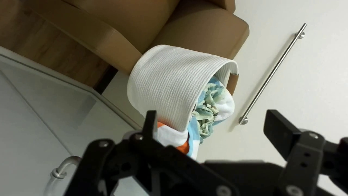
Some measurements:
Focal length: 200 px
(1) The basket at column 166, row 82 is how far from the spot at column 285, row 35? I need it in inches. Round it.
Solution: 35 in
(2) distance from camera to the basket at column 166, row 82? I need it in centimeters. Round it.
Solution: Somewhere near 71 cm.
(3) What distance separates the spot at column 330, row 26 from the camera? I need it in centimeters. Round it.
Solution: The camera is 111 cm from the spot at column 330, row 26.
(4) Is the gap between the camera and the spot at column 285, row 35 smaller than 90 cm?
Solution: no
